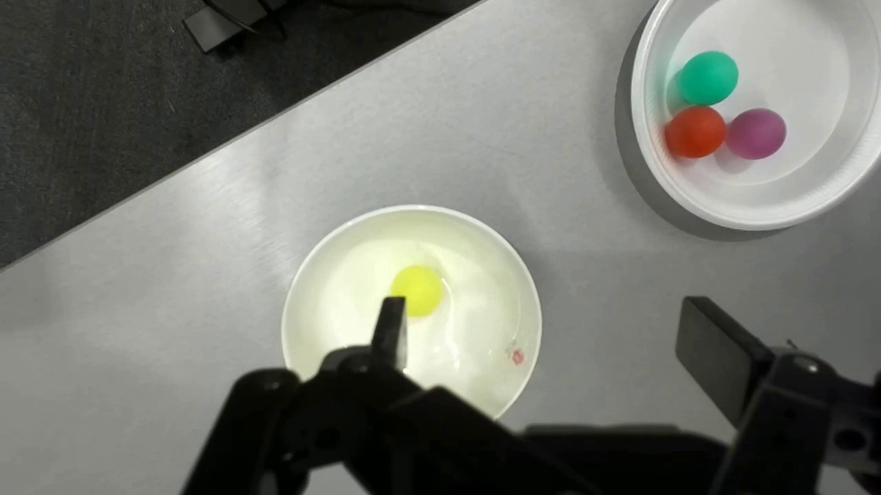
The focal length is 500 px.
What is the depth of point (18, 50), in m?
1.034
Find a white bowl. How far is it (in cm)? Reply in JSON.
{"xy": [472, 342], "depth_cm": 40.1}
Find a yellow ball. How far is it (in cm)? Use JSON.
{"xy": [417, 284], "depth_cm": 37.8}
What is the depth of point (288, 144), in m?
0.382
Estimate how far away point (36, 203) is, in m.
1.103
